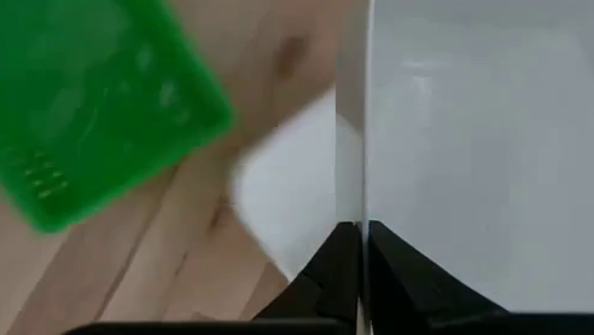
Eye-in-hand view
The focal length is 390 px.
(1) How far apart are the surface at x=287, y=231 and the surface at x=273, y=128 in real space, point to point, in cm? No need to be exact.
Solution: 8
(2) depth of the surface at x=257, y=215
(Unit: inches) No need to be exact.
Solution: 12
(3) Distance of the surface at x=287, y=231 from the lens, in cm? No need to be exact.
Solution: 31
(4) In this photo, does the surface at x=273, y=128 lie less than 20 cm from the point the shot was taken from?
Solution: no
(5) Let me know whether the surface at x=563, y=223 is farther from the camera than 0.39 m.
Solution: no
